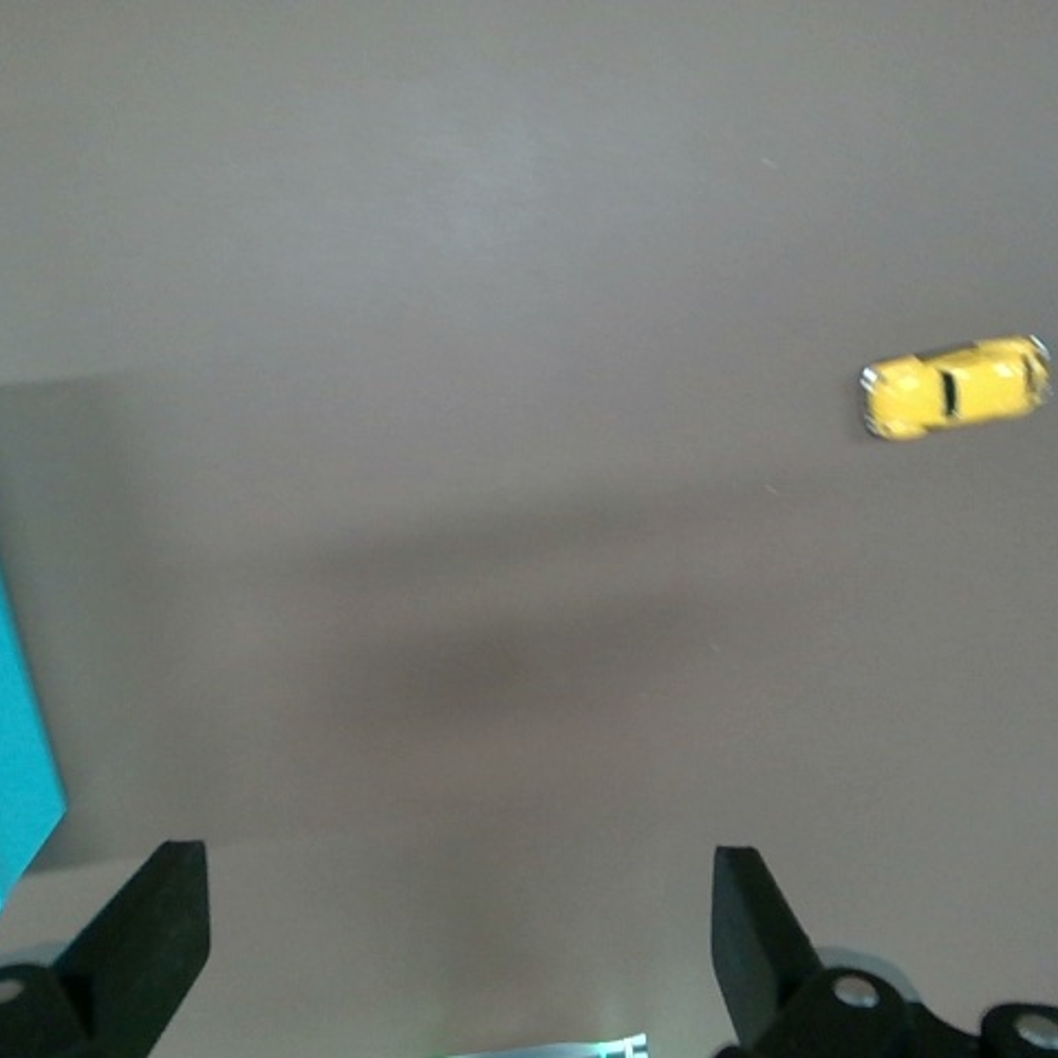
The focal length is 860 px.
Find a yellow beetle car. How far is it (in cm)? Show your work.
Location: (984, 380)
Opposite edges: (863, 407), (1049, 368)
Span in pixels = √((1049 - 863)² + (407 - 368)²) = 190 px
Actual span ≈ 11.4 cm
Distance = focal length · actual span / span in pixels = 860 · 11.4 / 190 = 51.6 cm
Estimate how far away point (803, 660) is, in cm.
58.2
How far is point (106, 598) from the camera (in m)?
0.560
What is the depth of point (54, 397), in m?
0.527
